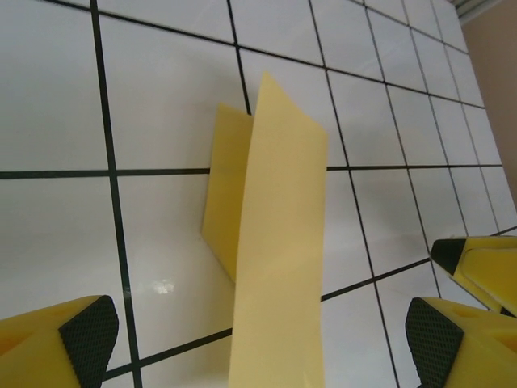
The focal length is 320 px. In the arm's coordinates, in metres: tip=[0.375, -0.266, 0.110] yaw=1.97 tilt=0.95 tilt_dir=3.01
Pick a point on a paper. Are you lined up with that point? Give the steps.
Paper: pixel (264, 213)
Spot straight below the gripper: (154, 306)
Error right in the image ≈ 0.046 m
Error up in the image ≈ 0.050 m
Image right, in the arm's axes = (cos(yaw), sin(yaw)) = (cos(1.97), sin(1.97)) = (-0.389, 0.921)
Image up, in the arm's axes = (-sin(yaw), cos(yaw)) = (-0.921, -0.389)
Move = error right · image right + error up · image up = 0.046 · (-0.389, 0.921) + 0.050 · (-0.921, -0.389) = (-0.064, 0.023) m
Target = tip + move = (0.375, -0.266) + (-0.064, 0.023) = (0.311, -0.243) m
Length of the move = √((-0.064)² + 0.023²) = 0.068 m
Lined up (within 0.02 m)? 0.068 ≥ 0.02, so no
